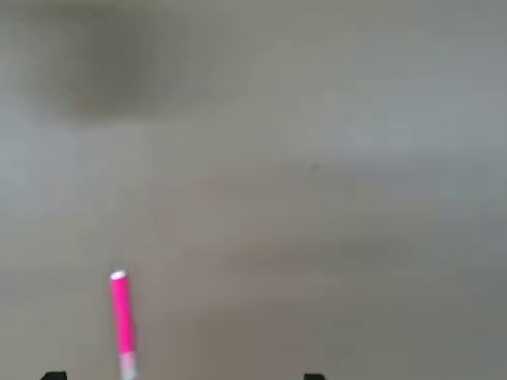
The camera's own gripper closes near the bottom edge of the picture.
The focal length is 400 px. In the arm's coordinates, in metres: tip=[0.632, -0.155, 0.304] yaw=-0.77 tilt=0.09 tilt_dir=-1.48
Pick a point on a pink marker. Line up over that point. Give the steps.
Pink marker: pixel (122, 324)
Spot straight below the gripper: (188, 245)
Offset right in the picture ≈ -0.078 m
Offset up in the picture ≈ -0.092 m
Picture right, in the arm's axes = (cos(yaw), sin(yaw)) = (cos(-0.77), sin(-0.77)) = (0.718, -0.696)
Picture up, in the arm's axes = (-sin(yaw), cos(yaw)) = (0.696, 0.718)
Move = offset right × picture right + offset up × picture up = -0.078 × (0.718, -0.696) + (-0.092) × (0.696, 0.718) = (-0.120, -0.012) m
New position = tip + move = (0.632, -0.155) + (-0.120, -0.012) = (0.512, -0.167) m
Distance to move = √((-0.120)² + (-0.012)²) = 0.121 m
Already lined up (within 0.02 m)? 0.121 ≥ 0.02, so no
